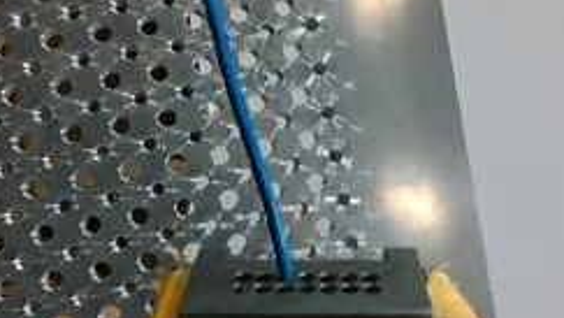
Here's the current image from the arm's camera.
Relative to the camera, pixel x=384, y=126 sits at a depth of 12.5 in.
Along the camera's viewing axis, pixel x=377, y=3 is 12.5 in out.
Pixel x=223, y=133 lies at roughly 12.1 in from the camera.
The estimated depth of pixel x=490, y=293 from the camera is 12.6 in.
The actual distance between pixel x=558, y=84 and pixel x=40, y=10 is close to 9.5 in.
